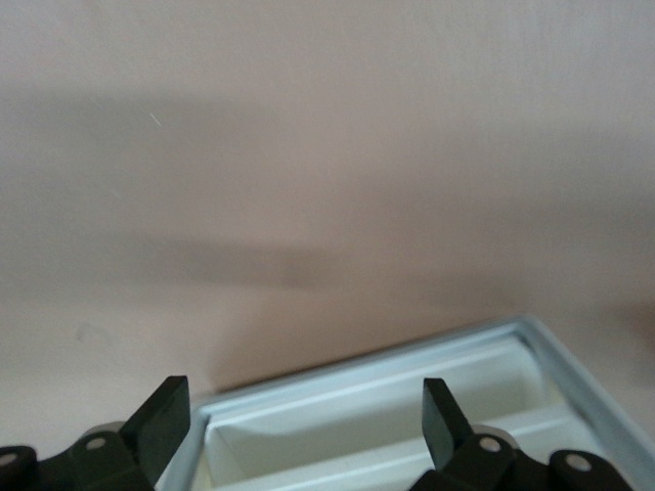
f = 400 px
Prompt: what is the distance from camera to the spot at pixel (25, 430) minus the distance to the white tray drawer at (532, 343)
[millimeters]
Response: 74 mm.

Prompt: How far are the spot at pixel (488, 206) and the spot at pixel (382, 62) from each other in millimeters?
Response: 118 mm.

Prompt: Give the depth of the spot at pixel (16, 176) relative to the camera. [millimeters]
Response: 259 mm.

